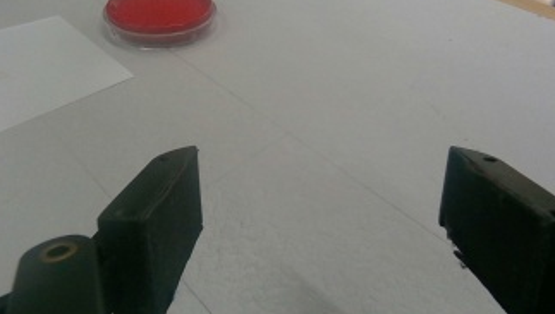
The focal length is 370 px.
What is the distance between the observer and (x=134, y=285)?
0.069m

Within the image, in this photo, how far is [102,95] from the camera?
0.220 meters

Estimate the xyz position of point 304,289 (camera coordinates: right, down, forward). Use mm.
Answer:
(11, 51, 146)

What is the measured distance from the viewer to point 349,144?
0.667 ft

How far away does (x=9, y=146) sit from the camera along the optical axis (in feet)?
0.616

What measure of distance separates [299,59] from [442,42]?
0.121m

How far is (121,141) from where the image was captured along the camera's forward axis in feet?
0.640

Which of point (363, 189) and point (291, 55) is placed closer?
point (363, 189)

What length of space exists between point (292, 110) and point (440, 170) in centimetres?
8.8

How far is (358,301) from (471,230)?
71mm

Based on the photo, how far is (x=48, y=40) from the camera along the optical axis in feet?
0.846

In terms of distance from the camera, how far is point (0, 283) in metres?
0.141

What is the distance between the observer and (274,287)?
0.145m

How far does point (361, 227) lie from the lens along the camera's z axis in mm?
167

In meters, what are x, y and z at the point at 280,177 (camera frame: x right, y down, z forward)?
(0.002, 0.010, 0.184)

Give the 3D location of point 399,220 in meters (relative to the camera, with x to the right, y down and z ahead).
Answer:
(0.056, 0.029, 0.170)

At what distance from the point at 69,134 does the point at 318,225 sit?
0.449ft

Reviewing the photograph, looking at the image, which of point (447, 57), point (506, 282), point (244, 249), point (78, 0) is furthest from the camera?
point (78, 0)

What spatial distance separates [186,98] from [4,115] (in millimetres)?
96

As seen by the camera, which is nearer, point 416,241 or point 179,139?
point 416,241

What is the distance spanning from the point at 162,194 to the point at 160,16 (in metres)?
0.227

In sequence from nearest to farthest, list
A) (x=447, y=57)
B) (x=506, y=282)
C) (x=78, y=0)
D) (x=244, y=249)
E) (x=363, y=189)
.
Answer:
(x=506, y=282) < (x=244, y=249) < (x=363, y=189) < (x=447, y=57) < (x=78, y=0)

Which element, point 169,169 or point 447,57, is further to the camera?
point 447,57
